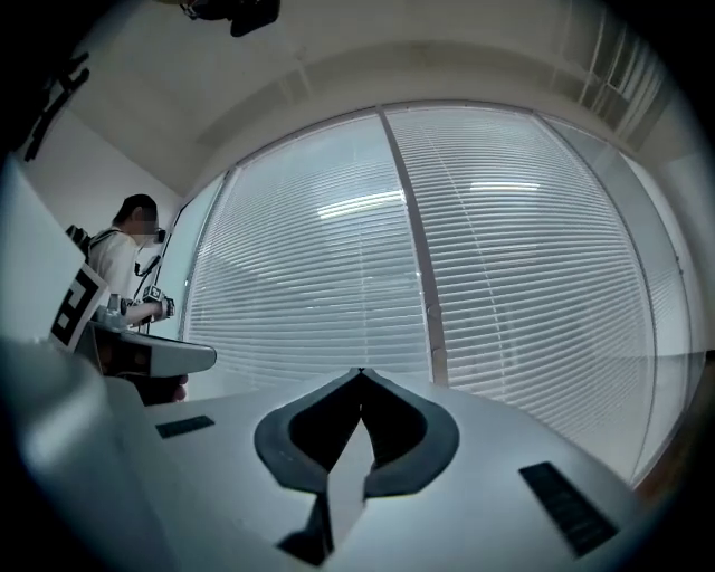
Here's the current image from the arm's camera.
Question: The surface at [406, 301] is how far from the camera? (Unit: cm)
Answer: 37.6 centimeters.

Question: Less than 80 centimeters from the camera: is that where the surface at [236, 311] is? Answer yes or no.
Answer: Yes.

Question: What's the z-distance of the surface at [477, 242] from the camera? (Unit: cm)
Answer: 35.7 centimeters.

Question: Does the surface at [463, 335] lie farther from the camera than the surface at [325, 259]? Answer yes or no.
Answer: No.

Question: What's the depth of the surface at [251, 358] in this frame? (Unit: cm)
Answer: 45.4 centimeters.

